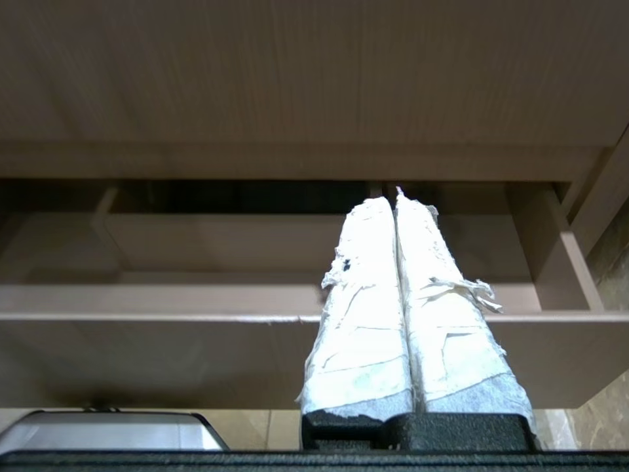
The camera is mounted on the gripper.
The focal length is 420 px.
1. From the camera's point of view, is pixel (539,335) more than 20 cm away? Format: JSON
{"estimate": true}
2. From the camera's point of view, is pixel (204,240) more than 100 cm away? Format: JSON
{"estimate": false}
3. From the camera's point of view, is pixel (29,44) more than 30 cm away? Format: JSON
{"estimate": true}
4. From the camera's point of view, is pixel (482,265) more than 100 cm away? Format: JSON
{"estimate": false}
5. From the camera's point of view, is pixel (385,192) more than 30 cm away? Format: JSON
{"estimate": true}
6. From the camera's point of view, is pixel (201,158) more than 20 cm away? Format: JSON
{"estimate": true}
